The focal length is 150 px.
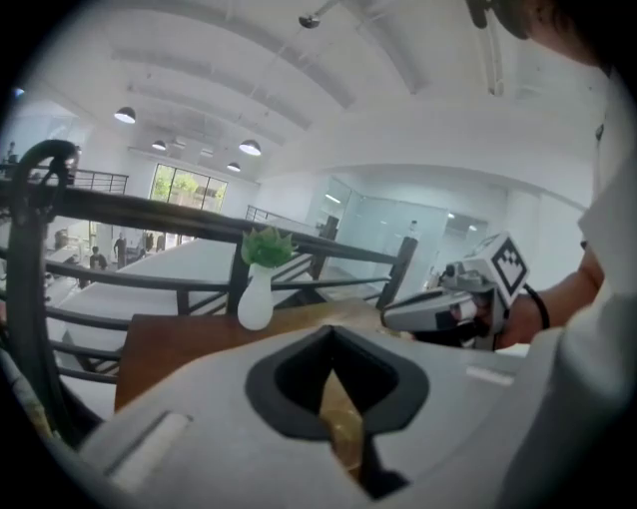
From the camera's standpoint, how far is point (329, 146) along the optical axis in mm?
2704

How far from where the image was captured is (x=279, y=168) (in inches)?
174.64

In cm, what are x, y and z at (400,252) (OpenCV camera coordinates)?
(96.8, -2.7, 163.1)

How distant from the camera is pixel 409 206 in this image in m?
3.327

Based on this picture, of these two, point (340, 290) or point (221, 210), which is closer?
point (340, 290)

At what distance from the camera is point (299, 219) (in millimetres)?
3730

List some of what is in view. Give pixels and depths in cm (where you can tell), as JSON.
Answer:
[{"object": "green plant", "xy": [267, 248], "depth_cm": 35.5}, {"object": "bowl", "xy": [343, 429]}]

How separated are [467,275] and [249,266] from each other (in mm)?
582

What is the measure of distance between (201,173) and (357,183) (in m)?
5.938

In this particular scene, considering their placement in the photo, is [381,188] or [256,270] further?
[381,188]

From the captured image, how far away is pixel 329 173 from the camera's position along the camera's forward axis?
297.7 centimetres

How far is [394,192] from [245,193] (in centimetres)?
569.0

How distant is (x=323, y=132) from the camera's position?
293.1 centimetres

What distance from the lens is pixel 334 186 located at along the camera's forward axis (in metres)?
3.867

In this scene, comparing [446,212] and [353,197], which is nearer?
[446,212]

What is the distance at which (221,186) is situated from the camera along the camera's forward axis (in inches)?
210.77

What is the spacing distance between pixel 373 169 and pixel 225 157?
6.034 m

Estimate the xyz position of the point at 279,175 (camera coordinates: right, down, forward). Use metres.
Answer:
(-1.258, -2.487, 4.349)
